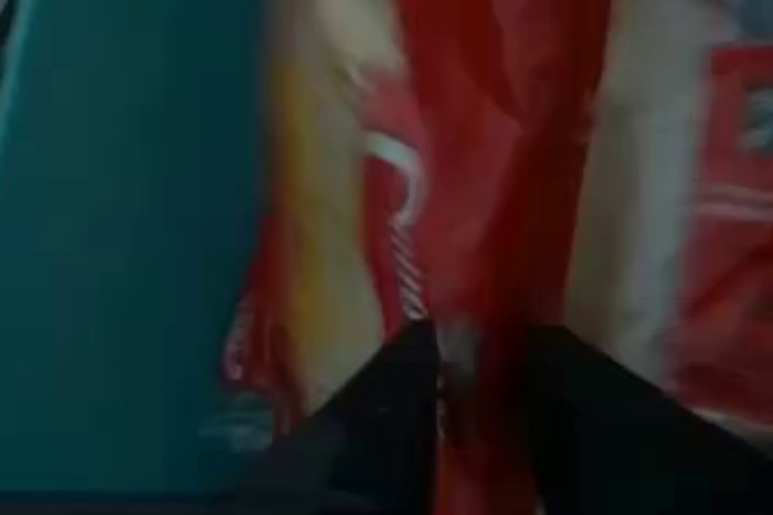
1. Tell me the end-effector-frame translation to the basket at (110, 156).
3.1 inches to the left, 0.6 inches up, 2.4 inches forward
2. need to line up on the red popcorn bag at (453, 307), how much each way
0.2 inches to the left, 0.5 inches up
